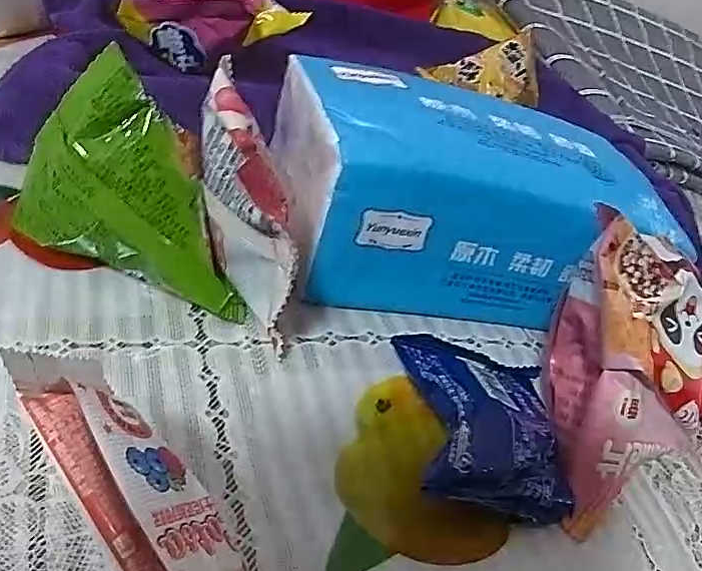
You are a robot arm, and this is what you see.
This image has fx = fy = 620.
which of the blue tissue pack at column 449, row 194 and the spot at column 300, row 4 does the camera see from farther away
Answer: the spot at column 300, row 4
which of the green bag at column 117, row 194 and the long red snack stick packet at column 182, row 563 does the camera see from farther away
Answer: the green bag
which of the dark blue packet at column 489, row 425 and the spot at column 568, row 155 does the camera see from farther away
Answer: the spot at column 568, row 155
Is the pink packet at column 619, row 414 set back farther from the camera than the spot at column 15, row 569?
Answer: yes
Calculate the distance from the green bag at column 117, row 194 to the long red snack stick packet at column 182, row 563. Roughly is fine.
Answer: 11 cm
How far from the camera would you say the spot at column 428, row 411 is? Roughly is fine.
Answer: 18 cm
